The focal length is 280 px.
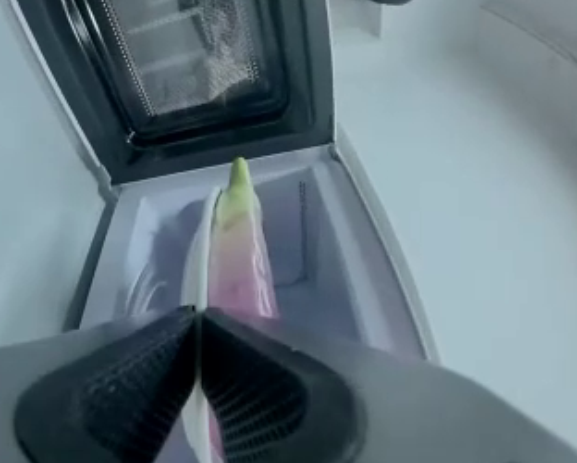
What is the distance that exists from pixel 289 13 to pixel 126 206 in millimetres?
238

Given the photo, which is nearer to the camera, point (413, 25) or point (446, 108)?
point (446, 108)

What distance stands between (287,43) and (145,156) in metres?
0.171

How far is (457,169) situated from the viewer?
150.4 centimetres

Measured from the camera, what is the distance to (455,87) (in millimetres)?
1887

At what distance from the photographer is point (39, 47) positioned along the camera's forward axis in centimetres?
13.8

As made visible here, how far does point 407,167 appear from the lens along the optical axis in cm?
153.2

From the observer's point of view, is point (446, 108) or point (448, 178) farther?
point (446, 108)

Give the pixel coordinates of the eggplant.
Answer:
(243, 247)

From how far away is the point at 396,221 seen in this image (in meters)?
1.366

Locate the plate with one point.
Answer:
(195, 254)

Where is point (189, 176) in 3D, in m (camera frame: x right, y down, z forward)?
(-0.099, -0.054, 0.267)

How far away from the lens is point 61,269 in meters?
0.192

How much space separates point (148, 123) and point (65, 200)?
0.109 meters

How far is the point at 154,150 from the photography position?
24.1 cm

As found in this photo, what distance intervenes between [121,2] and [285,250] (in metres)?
0.362

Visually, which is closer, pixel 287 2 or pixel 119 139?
pixel 287 2

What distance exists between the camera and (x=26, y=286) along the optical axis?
0.151 metres

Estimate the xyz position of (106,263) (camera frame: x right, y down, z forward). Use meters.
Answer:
(-0.159, 0.035, 0.217)
